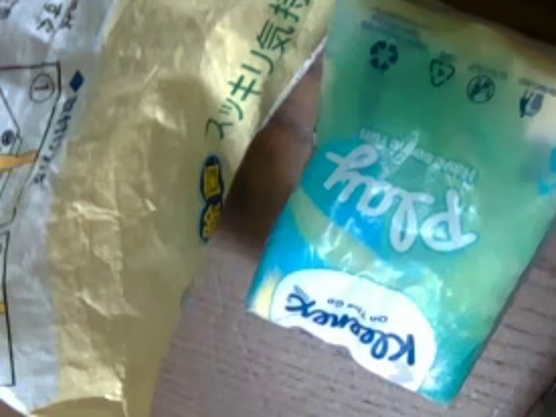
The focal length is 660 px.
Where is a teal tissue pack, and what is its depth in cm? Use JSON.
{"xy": [431, 211], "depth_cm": 11.6}
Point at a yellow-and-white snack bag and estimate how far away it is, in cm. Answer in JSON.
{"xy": [79, 132], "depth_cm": 10.6}
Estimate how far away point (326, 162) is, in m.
0.118
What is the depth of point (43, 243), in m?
0.116
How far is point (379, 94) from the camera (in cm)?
11.0
